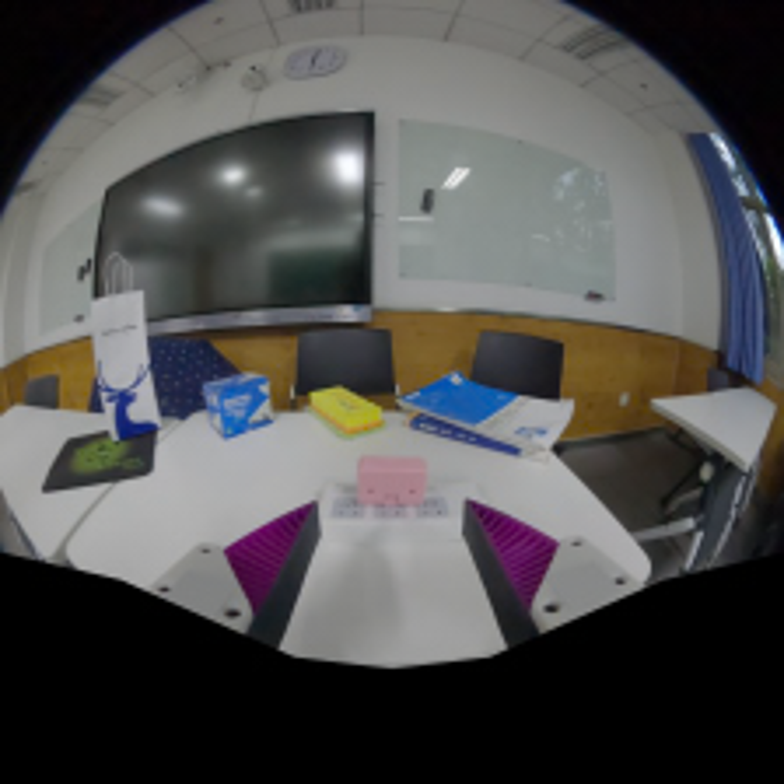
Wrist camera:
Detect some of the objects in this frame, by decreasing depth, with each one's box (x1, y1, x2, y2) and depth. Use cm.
- glass whiteboard: [396, 122, 616, 301]; 137.2 cm
- black chair: [290, 329, 399, 406]; 132.1 cm
- black chair: [472, 332, 564, 399]; 131.8 cm
- large black display screen: [94, 112, 374, 322]; 122.4 cm
- black chair: [88, 336, 238, 420]; 108.2 cm
- blue book: [399, 371, 518, 427]; 61.8 cm
- blue book: [410, 413, 522, 455]; 54.2 cm
- yellow sponge pack: [308, 385, 385, 434]; 53.6 cm
- blue and white box: [203, 374, 273, 438]; 49.8 cm
- white power strip: [318, 483, 483, 542]; 30.2 cm
- pink block: [357, 455, 427, 508]; 28.7 cm

